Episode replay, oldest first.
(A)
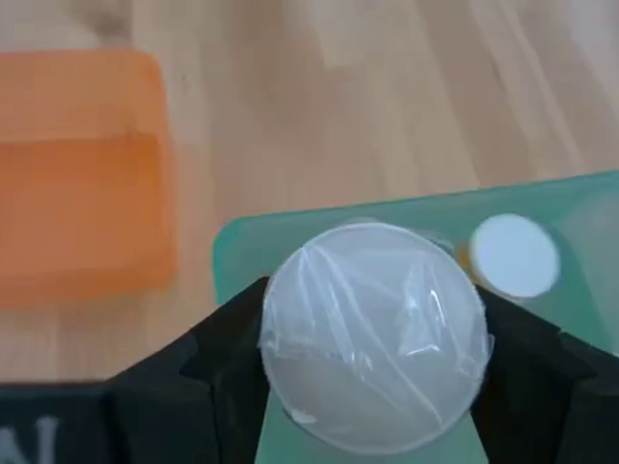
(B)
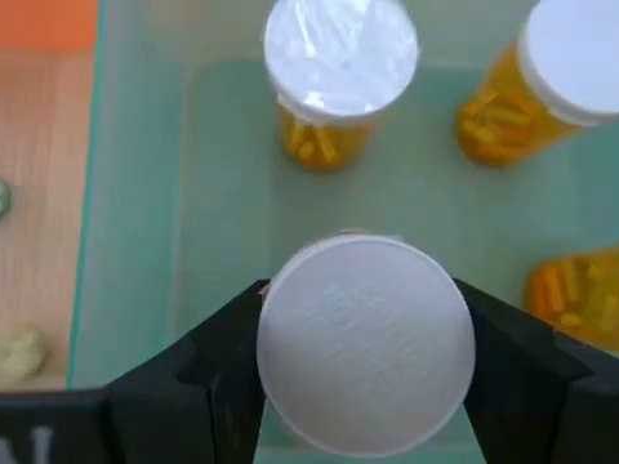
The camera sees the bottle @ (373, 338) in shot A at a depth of eight centimetres.
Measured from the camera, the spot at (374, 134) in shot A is thirty-one centimetres away.
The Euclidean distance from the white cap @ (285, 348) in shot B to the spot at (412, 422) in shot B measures three centimetres.
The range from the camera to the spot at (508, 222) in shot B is eighteen centimetres.
